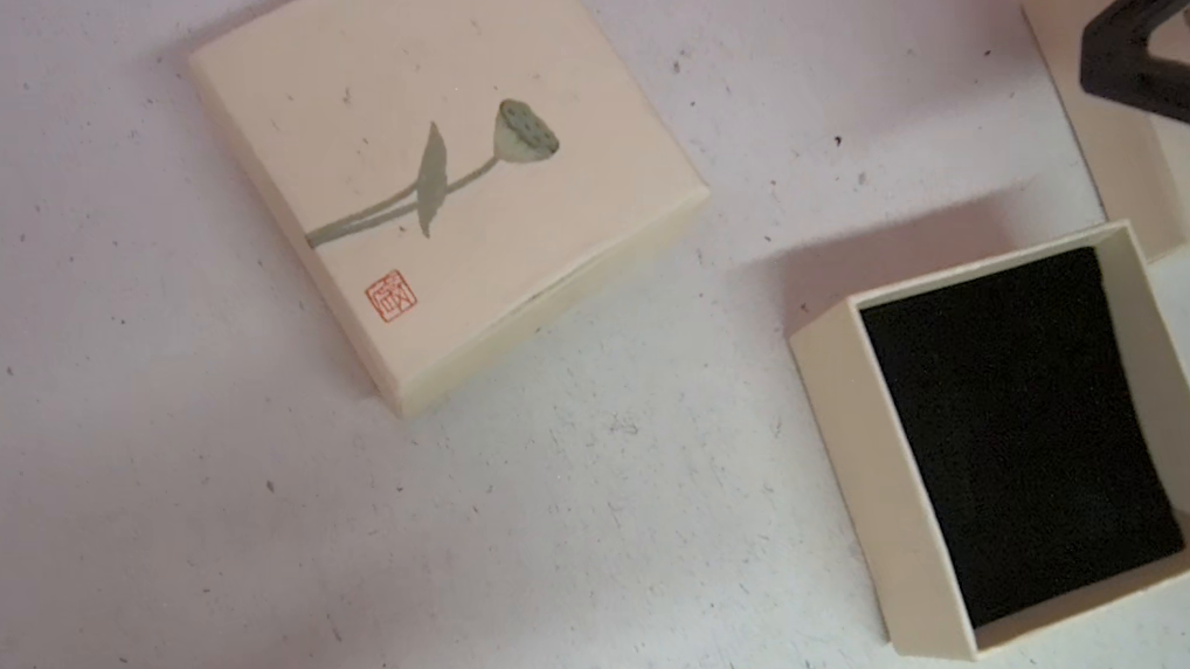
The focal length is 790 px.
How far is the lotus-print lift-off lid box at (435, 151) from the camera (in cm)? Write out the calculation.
Actual size ≈ 8.7 cm
Edges: (291, 240), (609, 45)
Apparent size = sqrt((609 - 291)^2 + (240 - 45)^2) = 373 px
Depth = focal length * actual size / apparent size = 790 * 8.7 / 373 = 18.4 cm
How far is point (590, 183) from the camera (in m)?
0.180
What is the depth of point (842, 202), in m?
0.230
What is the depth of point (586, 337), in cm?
21.3
